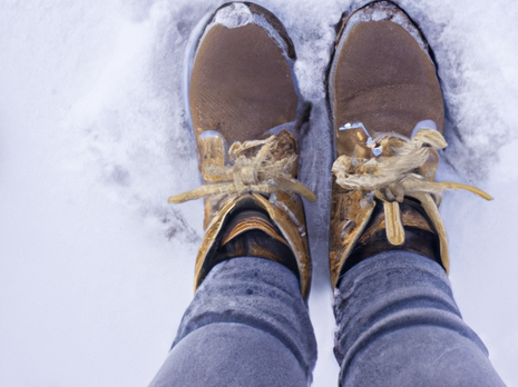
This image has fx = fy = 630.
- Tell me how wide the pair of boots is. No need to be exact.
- The width across the pair of boots works out to 244 mm.
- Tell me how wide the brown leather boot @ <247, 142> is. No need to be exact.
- The width across the brown leather boot @ <247, 142> works out to 86 mm.
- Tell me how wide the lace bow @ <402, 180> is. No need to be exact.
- The width across the lace bow @ <402, 180> works out to 121 mm.
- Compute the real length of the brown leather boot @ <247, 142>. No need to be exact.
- The maximum extent of the brown leather boot @ <247, 142> is roughly 270 mm.
